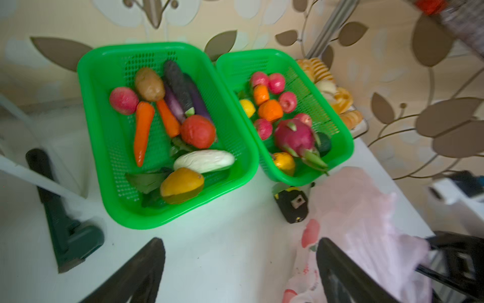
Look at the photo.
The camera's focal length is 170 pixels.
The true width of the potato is 6.0 centimeters.
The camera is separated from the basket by 29.5 centimeters.
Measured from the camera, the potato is 37.5 centimeters away.
